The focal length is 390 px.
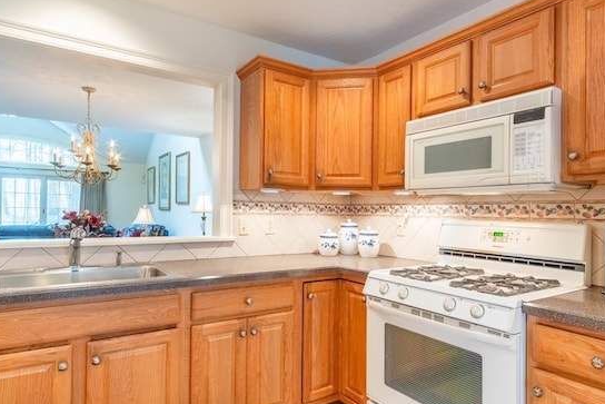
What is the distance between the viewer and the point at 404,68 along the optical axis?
87.9 inches

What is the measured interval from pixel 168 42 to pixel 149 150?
22.4ft

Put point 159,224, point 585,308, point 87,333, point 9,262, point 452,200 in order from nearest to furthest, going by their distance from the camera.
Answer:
1. point 585,308
2. point 87,333
3. point 9,262
4. point 452,200
5. point 159,224

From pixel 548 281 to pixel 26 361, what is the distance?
6.92 ft

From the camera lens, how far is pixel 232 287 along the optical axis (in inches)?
73.2

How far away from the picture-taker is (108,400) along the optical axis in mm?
1570

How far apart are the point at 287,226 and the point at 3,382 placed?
1.70 meters

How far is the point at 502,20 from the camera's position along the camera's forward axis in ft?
5.72

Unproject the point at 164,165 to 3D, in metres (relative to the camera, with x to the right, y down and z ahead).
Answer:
(-2.73, -0.72, 7.69)

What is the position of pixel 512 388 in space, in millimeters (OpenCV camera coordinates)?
(715, 637, 1302)

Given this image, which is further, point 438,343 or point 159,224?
point 159,224

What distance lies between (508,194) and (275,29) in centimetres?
170

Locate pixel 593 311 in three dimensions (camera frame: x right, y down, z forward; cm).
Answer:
(91, 34, 120)

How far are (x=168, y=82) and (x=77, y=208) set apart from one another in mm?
6436

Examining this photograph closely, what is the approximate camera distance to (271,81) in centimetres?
234

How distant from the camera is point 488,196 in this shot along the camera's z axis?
6.92ft

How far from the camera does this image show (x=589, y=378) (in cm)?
116

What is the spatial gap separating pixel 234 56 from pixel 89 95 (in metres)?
2.40

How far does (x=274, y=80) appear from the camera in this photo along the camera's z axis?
2.35m

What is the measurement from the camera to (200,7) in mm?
2231

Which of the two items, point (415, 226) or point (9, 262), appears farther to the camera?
point (415, 226)

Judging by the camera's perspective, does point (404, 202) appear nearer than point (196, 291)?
No

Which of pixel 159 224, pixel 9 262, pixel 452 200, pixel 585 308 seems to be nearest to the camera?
pixel 585 308
